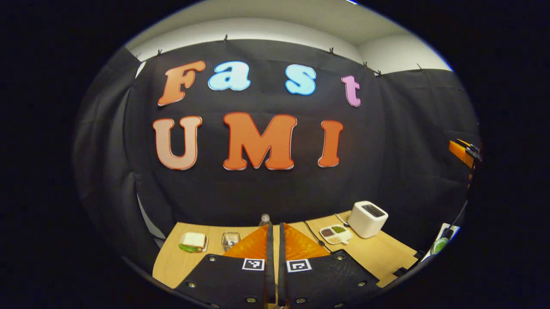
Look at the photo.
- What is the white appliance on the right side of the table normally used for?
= It looks like a toaster, which is normally used for toasting bread.
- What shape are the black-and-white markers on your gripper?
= The markers on my gripper are square.
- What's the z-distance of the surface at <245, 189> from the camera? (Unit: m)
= 0.653
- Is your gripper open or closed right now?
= Nearly closed
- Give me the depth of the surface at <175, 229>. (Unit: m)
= 0.466
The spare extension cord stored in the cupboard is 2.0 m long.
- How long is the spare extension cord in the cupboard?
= 2.0 m
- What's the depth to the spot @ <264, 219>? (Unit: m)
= 0.472
